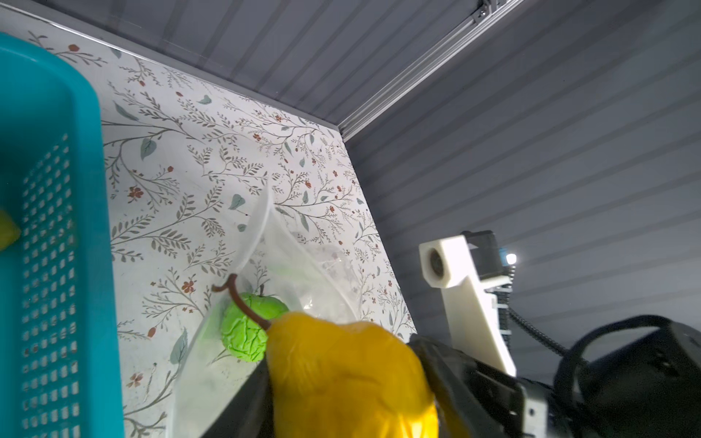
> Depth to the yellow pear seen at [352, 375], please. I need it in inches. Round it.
Around 3 in.
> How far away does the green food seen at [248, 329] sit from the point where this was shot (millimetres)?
Around 265 mm.
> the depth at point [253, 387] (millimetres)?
Around 71 mm.
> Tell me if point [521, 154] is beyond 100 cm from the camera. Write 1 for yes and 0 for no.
0
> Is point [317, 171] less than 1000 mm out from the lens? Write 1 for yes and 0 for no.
1
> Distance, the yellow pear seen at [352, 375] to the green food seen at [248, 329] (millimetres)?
Around 234 mm.
